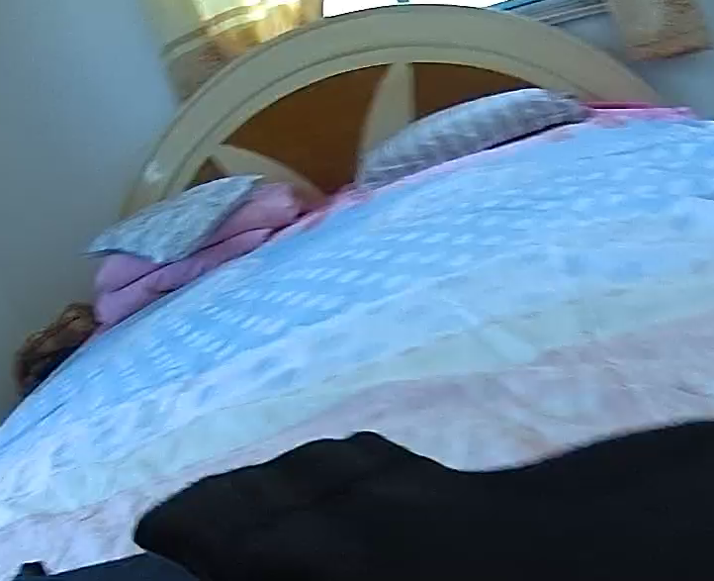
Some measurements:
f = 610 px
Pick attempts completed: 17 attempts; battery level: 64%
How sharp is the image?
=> Rather soft and a bit blurry.
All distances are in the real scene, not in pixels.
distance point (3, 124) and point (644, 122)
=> Roughly 217 centimeters
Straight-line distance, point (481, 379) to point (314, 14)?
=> Roughly 171 centimeters
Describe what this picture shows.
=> A tilted view of a bed with a pale striped bedspread, pillows and a curved headboard under a window, with a dark shape in the foreground.
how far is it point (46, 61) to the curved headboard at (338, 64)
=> Roughly 112 centimeters
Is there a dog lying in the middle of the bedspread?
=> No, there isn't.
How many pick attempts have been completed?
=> 17 pick attempts have been completed.
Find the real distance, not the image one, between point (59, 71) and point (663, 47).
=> Roughly 197 centimeters
